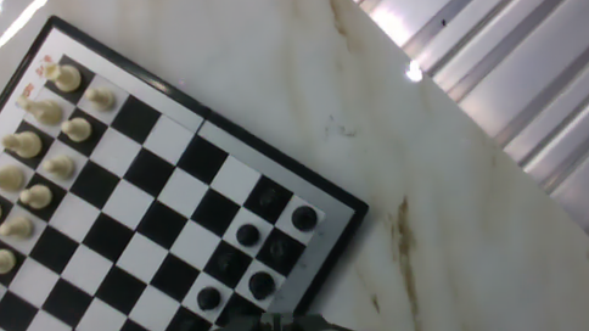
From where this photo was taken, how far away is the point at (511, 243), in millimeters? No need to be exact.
337 mm.
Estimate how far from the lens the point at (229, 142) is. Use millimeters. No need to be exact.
321 mm.
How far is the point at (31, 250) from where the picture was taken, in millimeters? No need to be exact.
319 mm.
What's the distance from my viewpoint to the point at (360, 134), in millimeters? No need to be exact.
337 mm.
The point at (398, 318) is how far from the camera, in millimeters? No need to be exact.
336 mm.
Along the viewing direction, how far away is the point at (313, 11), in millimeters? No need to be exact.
338 mm.
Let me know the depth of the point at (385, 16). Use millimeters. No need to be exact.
341 mm.
